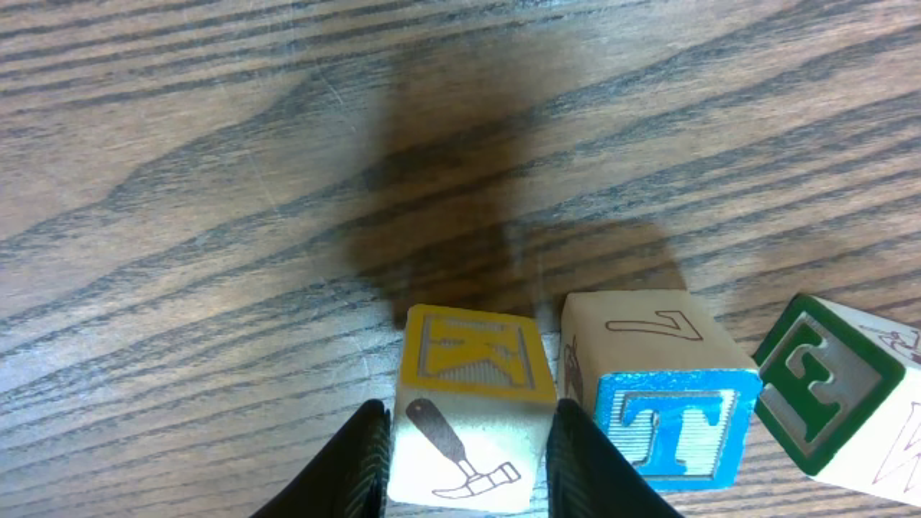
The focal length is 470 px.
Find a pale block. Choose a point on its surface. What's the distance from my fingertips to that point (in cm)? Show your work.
Where the fingertips would meet: at (457, 425), depth ≈ 9.5 cm
Pale block: at (839, 405), depth ≈ 9.0 cm
Forward = object depth - fingertip depth = 9.0 - 9.5 = -0.5 cm
Right of the fingertips ≈ 7.5 cm
Down from the fingertips ≈ -0.5 cm
Total distance = sqrt(forward^2 + right^2 + down^2) = sqrt((-0.5)^2 + 7.5^2 + (-0.5)^2) = 7.5 cm
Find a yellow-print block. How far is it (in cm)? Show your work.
Location: (475, 350)
Edges: (406, 344), (546, 361)
Span in the image = sqrt((546 - 406)^2 + (361 - 344)^2) = 141 px
Physical span ≈ 2.9 cm
Depth = focal length * physical span / span in the image = 470 * 2.9 / 141 = 9.7 cm
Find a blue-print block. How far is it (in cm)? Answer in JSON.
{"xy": [672, 416], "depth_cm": 8.5}
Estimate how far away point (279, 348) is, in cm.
11.5
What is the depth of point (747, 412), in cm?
8.4
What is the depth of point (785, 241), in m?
0.10
